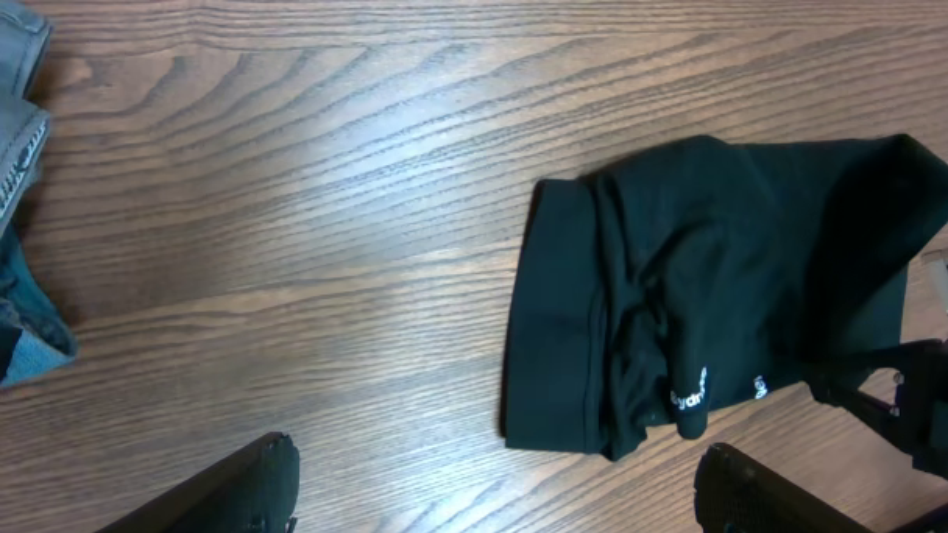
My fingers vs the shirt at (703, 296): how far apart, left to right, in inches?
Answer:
right: 6 inches
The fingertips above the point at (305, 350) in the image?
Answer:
no
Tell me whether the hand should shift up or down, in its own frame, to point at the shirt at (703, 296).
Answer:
down
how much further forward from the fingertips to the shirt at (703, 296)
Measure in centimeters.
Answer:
24 centimeters
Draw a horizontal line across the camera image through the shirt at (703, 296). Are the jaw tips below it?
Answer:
yes
